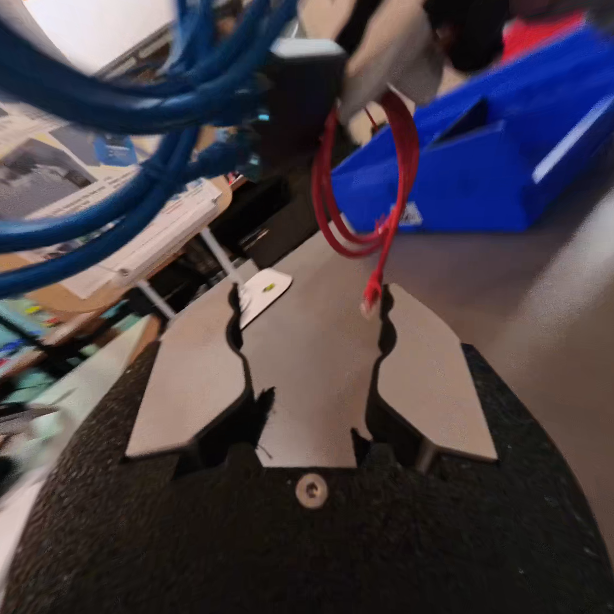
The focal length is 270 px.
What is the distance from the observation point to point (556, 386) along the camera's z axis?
0.153 m

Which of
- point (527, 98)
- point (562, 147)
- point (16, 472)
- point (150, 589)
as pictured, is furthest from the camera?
point (16, 472)

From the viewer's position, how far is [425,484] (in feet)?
0.167

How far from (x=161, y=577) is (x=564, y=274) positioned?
27.3cm

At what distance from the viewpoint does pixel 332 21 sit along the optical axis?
0.501ft

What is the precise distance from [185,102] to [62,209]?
0.386 m

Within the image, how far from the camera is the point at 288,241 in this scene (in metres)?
0.672

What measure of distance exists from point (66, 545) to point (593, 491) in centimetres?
18.5

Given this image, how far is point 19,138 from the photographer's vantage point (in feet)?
1.125

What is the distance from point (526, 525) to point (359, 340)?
0.722ft

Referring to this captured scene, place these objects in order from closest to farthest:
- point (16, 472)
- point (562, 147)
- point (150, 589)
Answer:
1. point (150, 589)
2. point (562, 147)
3. point (16, 472)

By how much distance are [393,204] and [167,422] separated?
354 mm

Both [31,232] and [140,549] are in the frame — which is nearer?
[140,549]

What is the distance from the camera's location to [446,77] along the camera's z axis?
4.165 feet

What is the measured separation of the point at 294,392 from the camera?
0.263m

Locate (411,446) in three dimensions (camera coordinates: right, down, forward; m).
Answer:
(0.025, 0.034, 0.066)

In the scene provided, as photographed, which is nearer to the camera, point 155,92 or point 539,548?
point 539,548

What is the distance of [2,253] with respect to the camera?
6.8 centimetres

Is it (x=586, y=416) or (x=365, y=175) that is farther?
(x=365, y=175)

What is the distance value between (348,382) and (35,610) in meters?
0.211

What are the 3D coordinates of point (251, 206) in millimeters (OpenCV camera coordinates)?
(-370, -672, 1795)

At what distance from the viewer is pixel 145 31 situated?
111.00 inches

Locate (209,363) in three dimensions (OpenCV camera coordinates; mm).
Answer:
(-29, 17, 81)
